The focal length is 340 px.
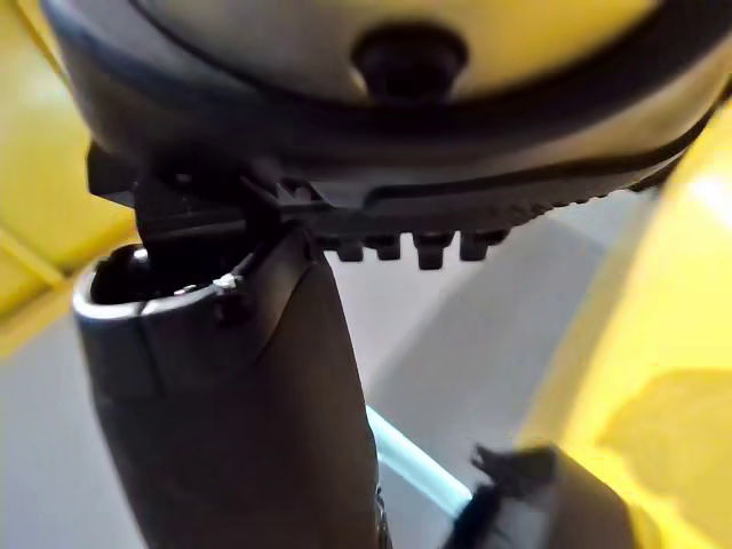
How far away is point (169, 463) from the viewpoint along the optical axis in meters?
0.059

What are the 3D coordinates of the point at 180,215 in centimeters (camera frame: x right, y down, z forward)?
(-3.5, -1.2, 6.3)

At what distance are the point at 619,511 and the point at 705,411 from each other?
0.053 meters

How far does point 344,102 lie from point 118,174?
64 millimetres

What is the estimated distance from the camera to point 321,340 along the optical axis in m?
0.069

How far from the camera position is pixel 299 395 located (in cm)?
6.2

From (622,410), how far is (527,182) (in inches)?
4.76

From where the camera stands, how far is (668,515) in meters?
0.109

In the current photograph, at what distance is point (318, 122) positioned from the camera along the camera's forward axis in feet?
0.179

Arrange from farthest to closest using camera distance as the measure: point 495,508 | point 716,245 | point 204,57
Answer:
point 716,245 → point 495,508 → point 204,57

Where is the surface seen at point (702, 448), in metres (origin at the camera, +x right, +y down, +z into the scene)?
(0.108, 0.055, 0.110)

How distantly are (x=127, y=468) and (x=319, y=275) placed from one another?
0.158 ft

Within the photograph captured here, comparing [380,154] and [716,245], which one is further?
[716,245]

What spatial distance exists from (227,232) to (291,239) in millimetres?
11

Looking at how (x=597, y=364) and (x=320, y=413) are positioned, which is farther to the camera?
(x=597, y=364)

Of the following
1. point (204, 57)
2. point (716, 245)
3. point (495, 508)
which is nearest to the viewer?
point (204, 57)

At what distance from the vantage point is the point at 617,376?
5.73 inches

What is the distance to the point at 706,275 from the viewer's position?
0.142 meters

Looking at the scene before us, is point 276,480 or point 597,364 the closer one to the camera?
point 276,480

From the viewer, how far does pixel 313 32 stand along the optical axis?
0.152 feet

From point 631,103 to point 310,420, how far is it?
73mm

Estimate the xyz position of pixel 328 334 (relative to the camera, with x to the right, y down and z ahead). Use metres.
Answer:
(-0.009, 0.011, 0.071)

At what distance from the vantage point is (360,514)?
0.259 feet
